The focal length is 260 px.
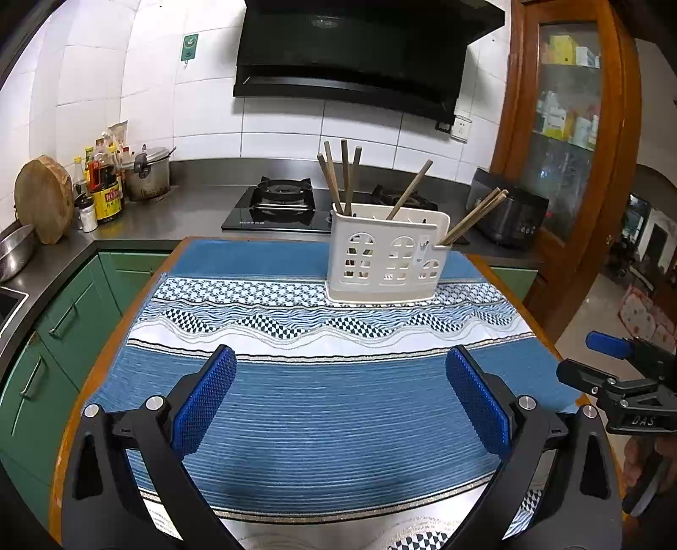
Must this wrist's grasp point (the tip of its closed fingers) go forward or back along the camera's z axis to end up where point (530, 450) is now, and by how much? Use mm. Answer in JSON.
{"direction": "back", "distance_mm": 88}

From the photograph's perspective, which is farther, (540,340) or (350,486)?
(540,340)

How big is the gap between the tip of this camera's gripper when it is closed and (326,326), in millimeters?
235

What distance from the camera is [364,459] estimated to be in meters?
0.209

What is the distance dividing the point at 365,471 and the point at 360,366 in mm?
137

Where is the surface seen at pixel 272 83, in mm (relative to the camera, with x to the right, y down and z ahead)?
(-261, -721, 770)

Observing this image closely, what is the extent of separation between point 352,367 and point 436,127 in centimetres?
109.1

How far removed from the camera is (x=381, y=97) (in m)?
0.837

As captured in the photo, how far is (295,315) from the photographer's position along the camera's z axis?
14.67 inches

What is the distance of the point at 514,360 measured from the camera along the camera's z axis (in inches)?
13.00

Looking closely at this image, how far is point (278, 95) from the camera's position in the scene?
79.4 centimetres

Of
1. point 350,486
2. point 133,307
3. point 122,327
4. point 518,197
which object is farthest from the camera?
point 518,197

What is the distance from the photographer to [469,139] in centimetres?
101.3

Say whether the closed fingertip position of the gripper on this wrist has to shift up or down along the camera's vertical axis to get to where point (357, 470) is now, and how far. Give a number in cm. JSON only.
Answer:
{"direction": "down", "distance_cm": 15.4}

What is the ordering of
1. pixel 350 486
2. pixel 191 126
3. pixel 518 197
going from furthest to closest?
pixel 191 126, pixel 518 197, pixel 350 486

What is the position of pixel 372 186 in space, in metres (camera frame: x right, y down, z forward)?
(0.134, -0.376, 1.082)

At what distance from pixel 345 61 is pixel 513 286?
103.5 cm

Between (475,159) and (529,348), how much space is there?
1.050 m

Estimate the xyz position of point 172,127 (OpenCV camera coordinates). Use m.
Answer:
(-0.731, -0.633, 0.819)

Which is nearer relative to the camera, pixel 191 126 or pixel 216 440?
pixel 216 440

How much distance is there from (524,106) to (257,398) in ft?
4.702

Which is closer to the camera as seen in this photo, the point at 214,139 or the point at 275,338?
the point at 275,338

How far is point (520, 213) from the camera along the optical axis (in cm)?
72.6

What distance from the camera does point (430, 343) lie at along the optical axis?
0.354 m

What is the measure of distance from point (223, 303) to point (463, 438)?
14.95 inches

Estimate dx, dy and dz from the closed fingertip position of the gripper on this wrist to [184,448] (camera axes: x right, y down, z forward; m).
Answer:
(-0.048, 0.019, -0.074)

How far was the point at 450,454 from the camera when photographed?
21.3 cm
